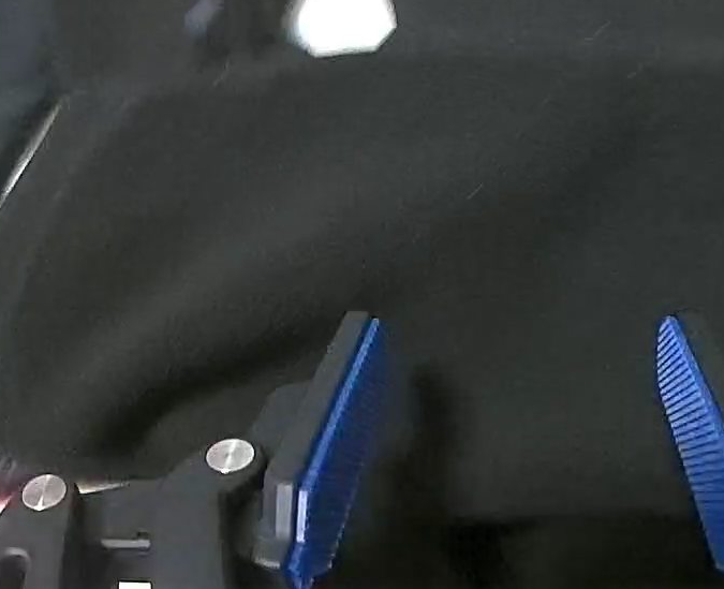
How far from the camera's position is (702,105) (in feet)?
0.52

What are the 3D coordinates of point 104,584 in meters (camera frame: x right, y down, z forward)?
(-0.037, 0.040, 0.079)

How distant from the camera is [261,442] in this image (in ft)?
0.31

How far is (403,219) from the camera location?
0.16m

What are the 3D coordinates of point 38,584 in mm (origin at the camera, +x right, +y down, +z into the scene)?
(-40, 35, 66)

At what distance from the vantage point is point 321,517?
3.36 inches

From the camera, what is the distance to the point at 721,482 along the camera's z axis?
0.255 ft

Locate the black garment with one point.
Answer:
[640, 111]

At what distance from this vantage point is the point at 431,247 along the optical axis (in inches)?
6.45

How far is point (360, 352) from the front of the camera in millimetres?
114

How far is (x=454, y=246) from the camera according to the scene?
164 millimetres
